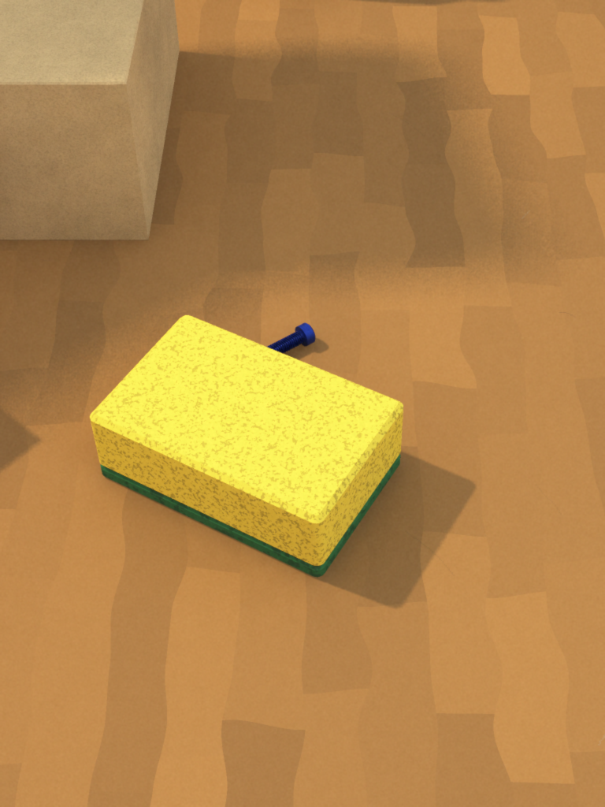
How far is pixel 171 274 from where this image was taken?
56.2 cm

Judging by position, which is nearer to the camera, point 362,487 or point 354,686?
point 354,686

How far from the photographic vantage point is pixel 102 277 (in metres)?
0.561

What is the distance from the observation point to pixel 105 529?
467 millimetres

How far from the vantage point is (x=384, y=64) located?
2.208 feet

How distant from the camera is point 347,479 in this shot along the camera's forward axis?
437 millimetres

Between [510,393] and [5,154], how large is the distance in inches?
9.47

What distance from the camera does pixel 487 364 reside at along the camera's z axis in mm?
520

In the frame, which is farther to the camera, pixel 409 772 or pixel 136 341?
pixel 136 341

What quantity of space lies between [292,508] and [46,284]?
0.635ft

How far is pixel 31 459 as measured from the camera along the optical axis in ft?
1.609

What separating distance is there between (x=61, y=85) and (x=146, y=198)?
7.3 cm

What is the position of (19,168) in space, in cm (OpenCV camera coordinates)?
(-12.5, -10.3, 54.8)

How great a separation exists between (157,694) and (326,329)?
0.185 m

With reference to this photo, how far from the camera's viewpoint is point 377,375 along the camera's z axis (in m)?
0.517

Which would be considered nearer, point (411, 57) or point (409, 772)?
point (409, 772)

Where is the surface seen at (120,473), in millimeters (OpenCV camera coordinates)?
(-69, 26, 474)
